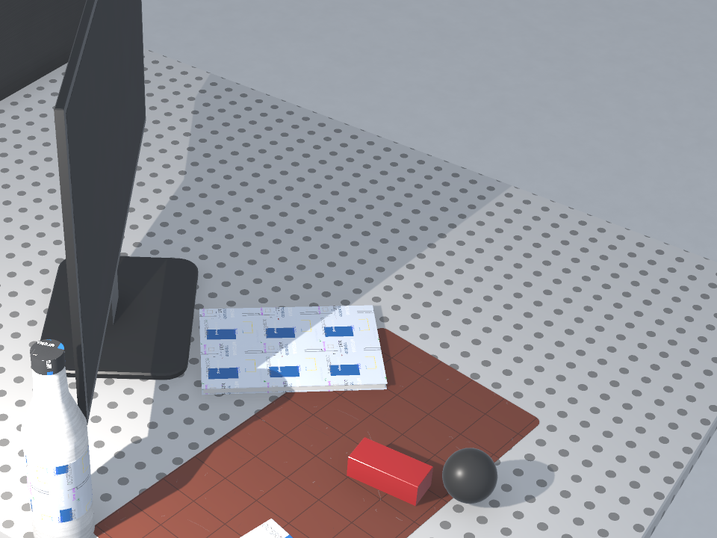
The span of the ball from edge to edge is 0.06 m.
The direct distance between the bottle located at 56,450 and the monitor located at 99,215 works out to 0.25 m.
The distance from the camera to the book is 1.62 m.
